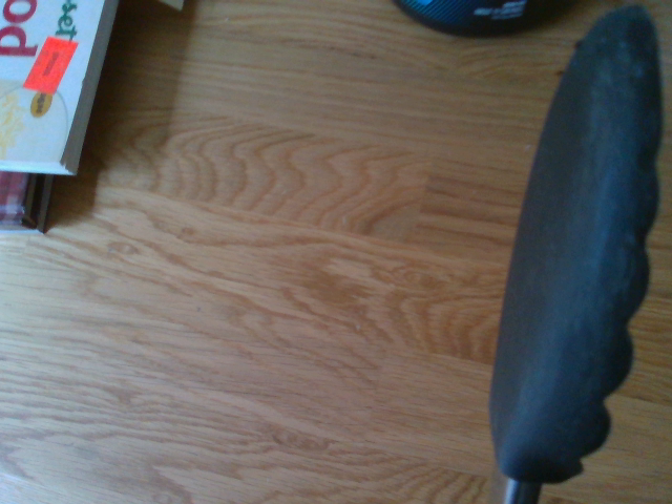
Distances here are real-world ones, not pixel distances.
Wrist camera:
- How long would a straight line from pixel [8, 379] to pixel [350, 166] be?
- 20.1 cm
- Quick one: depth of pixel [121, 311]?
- 32.2 cm
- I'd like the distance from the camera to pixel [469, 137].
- 33.2 cm
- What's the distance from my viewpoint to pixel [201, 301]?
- 32.0 cm
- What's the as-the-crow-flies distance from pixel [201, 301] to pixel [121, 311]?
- 4.0 cm
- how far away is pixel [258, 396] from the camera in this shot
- 30.5 cm
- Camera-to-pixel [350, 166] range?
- 33.3 cm
